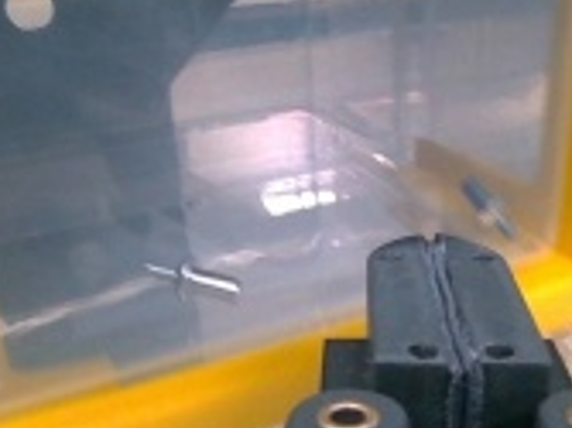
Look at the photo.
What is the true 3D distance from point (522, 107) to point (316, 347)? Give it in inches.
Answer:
around 2.1in
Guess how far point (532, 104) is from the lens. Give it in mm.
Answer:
around 122mm
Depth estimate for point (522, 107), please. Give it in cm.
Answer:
around 12.2cm
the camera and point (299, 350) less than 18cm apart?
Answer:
yes
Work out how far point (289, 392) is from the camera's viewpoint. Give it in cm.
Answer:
around 10.4cm
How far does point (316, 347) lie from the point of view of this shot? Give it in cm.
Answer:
around 10.6cm
